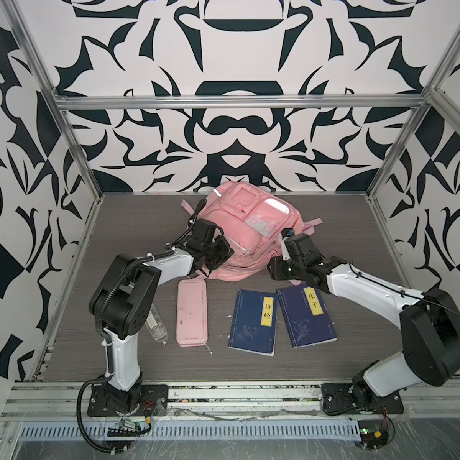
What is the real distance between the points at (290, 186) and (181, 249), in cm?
72.5
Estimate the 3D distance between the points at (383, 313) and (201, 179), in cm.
88.1
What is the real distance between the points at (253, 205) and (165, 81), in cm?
52.9
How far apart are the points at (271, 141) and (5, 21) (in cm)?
85.2
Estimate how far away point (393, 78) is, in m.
0.916
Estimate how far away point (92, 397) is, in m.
0.754
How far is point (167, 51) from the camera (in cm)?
85.3
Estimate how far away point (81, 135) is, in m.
1.065
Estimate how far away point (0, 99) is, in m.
0.738
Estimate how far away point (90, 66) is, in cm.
88.0
